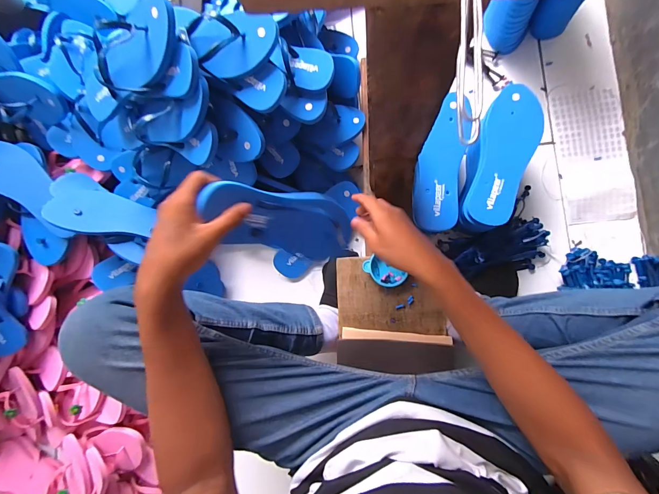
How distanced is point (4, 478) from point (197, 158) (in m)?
0.865

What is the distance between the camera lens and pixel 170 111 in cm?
50.5

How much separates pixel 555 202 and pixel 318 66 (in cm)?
54.0

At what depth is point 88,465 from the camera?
2.075ft

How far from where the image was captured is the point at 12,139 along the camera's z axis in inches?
26.22

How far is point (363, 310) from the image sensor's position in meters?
0.598

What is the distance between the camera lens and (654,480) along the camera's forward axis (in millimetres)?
538

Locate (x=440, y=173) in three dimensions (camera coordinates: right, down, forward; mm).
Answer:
(193, -126, 540)

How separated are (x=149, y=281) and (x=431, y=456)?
0.343m

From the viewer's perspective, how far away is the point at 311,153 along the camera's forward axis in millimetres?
660

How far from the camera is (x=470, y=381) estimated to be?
0.418 meters

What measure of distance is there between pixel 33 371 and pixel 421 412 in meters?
0.799

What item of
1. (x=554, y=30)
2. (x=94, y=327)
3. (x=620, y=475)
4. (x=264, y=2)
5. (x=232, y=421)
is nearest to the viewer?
(x=264, y=2)

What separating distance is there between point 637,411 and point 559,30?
707 millimetres

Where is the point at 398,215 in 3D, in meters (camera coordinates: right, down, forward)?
(0.095, -0.043, 0.431)

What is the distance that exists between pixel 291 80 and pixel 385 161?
0.234 metres

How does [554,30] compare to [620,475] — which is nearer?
[620,475]

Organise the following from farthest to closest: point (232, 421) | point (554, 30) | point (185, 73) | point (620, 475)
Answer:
point (554, 30), point (185, 73), point (232, 421), point (620, 475)

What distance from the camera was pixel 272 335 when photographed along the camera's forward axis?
1.728 ft

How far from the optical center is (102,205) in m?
0.632

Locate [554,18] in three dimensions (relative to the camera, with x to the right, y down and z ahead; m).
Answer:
(0.452, -0.456, 0.615)

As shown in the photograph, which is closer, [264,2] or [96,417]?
[264,2]

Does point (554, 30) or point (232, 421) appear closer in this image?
point (232, 421)
